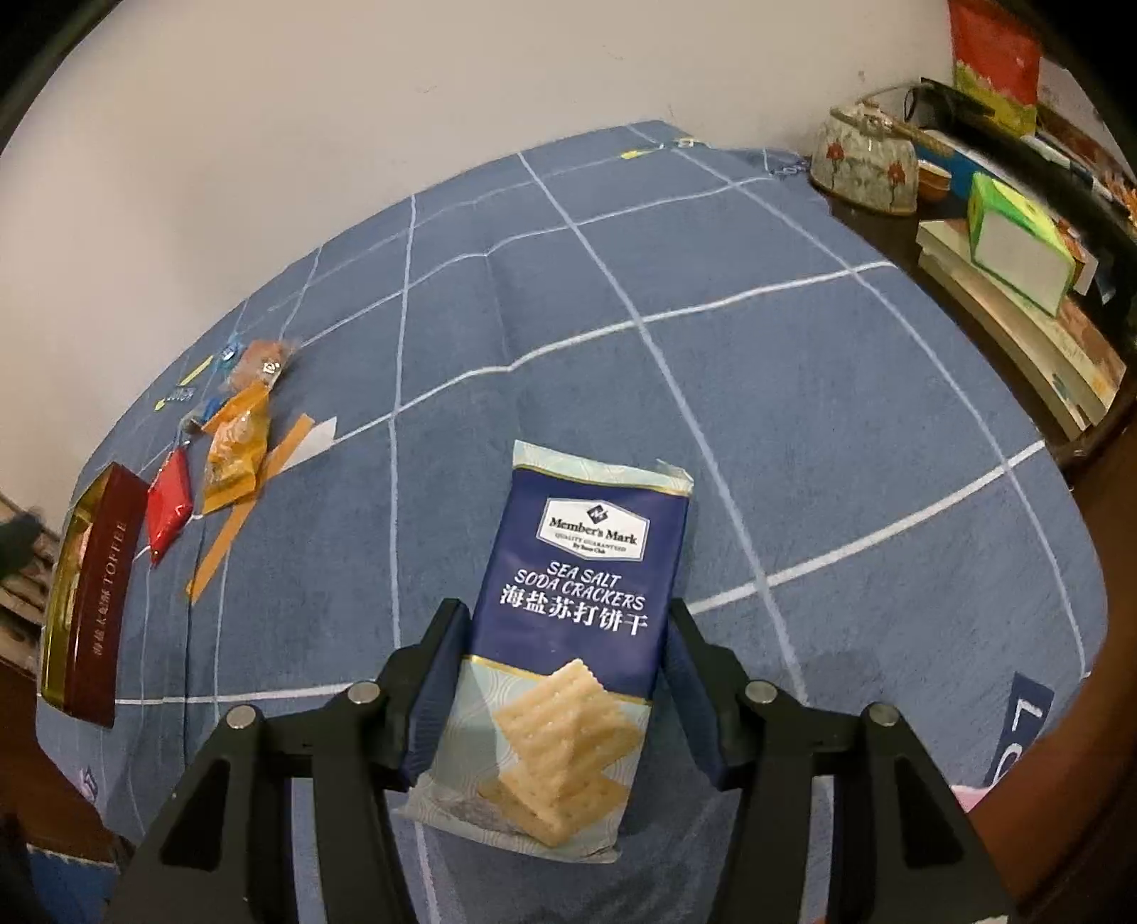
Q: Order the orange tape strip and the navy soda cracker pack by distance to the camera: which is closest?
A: The navy soda cracker pack.
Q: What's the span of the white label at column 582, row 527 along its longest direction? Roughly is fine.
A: About 3 cm.
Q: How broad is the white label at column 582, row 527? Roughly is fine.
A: About 2 cm.
